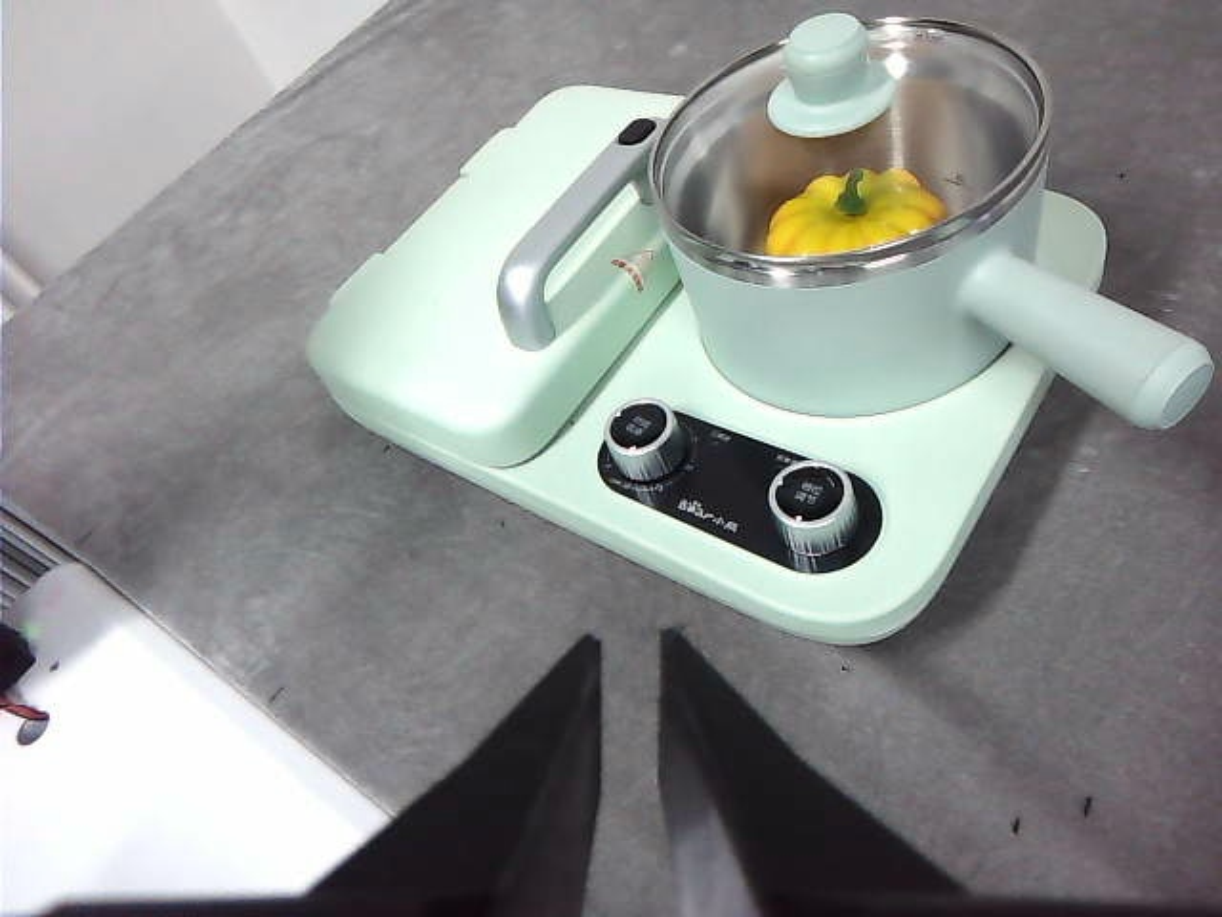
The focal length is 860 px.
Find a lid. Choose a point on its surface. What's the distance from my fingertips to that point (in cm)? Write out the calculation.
Where the fingertips would meet: pixel (633, 662), depth: about 12.3 cm
Lid: pixel (936, 100), depth: about 36.5 cm
Ahead = object depth - fingertip depth = 36.5 - 12.3 = 24.2 cm
Right of the fingertips: about 13.0 cm
Down from the fingertips: about -18.0 cm
Straight-line distance = sqrt(ahead^2 + right^2 + down^2) = sqrt(24.2^2 + 13.0^2 + (-18.0)^2) = 32.8 cm
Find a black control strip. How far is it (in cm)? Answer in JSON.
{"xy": [715, 491], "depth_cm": 37.0}
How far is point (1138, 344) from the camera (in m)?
0.277
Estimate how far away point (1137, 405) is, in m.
0.279
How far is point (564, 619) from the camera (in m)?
0.423
